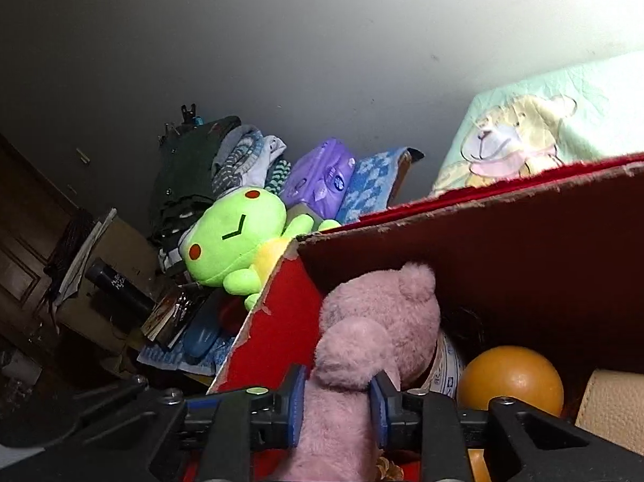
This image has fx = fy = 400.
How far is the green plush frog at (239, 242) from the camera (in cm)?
46.3
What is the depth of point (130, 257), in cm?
102.4
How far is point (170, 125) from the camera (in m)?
0.908
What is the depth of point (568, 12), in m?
0.337
